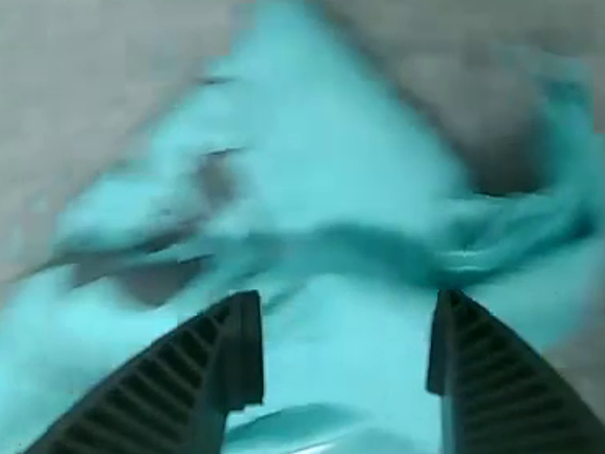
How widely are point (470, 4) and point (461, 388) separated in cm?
14.8

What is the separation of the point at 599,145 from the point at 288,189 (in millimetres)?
96

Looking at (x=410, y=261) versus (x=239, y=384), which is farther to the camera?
(x=410, y=261)

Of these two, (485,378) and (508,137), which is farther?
(508,137)

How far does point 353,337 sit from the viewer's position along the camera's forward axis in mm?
231

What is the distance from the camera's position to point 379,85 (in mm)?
227

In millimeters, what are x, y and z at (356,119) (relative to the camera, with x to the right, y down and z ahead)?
(17, -33, 224)

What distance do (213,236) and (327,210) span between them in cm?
3.9

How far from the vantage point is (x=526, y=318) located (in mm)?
225

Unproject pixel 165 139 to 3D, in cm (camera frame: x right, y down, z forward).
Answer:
(-4.4, -2.8, 23.7)

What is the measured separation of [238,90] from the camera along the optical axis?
22.7cm

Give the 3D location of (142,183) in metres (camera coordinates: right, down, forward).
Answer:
(-0.053, -0.014, 0.243)

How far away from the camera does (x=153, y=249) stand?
24.7 cm

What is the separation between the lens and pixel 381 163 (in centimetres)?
22.6

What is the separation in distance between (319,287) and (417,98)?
0.218ft

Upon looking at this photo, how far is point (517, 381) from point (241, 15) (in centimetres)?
16.2

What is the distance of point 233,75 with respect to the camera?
8.92 inches

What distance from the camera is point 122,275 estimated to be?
0.248 m

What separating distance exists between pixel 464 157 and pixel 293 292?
0.069m

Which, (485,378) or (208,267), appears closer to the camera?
(485,378)

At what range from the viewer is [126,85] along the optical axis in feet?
0.789
